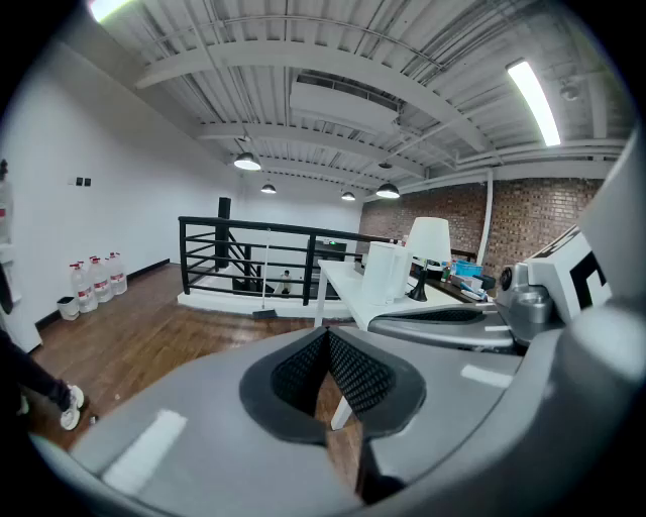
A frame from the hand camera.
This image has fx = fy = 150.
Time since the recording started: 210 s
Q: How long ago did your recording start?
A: The recording started 210 seconds ago.
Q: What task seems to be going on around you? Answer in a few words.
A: Unclear; perhaps moving through a room
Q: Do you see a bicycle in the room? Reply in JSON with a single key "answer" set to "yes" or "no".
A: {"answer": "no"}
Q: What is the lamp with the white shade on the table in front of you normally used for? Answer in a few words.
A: Giving light
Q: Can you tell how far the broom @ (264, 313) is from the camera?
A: ~1.49 m
